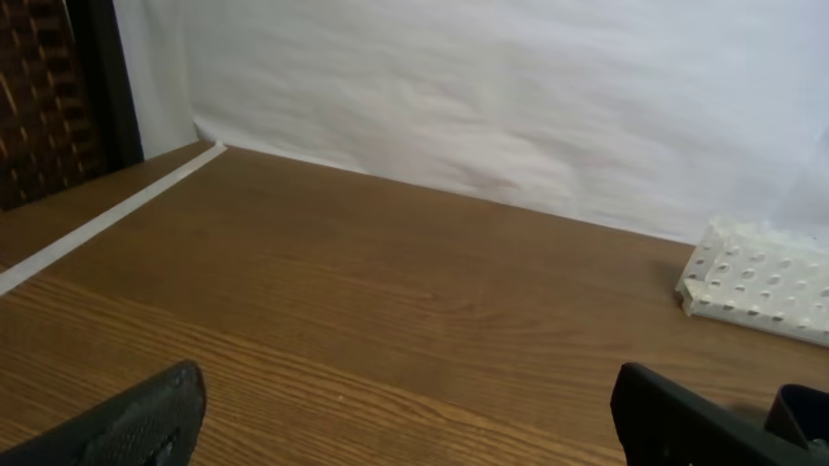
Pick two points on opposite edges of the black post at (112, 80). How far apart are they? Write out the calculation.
Real size ≈ 6.5 cm
Edge pixels: (86, 86), (128, 77)
Apparent size = √((128 − 86)² + (86 − 77)²) = 43 px
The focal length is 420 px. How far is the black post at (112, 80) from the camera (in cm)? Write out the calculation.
Distance = focal length × real size ÷ apparent size = 420 × 6.5 ÷ 43 = 63.5 cm
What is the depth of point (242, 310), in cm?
37.4
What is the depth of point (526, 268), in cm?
48.4
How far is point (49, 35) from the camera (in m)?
0.607
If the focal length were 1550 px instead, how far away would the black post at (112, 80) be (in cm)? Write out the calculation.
Distance = focal length × real size ÷ apparent size = 1550 × 6.5 ÷ 43 = 234.3 cm
